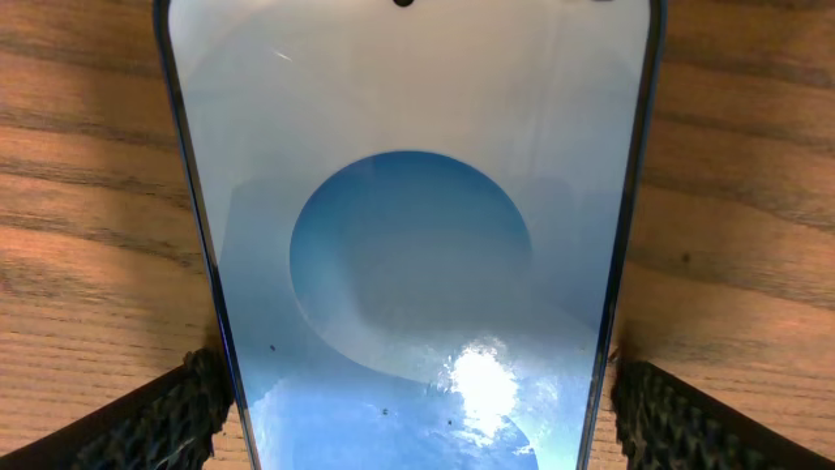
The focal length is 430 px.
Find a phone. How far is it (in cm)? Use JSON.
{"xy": [412, 132], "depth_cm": 6.6}
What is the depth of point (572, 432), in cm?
8.9
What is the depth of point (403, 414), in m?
0.088
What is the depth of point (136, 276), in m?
0.086
